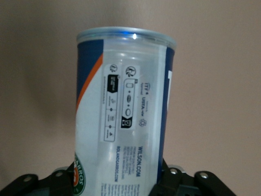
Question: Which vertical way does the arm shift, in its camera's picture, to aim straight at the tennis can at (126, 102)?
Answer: Up

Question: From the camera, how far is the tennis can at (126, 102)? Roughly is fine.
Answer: 9 centimeters

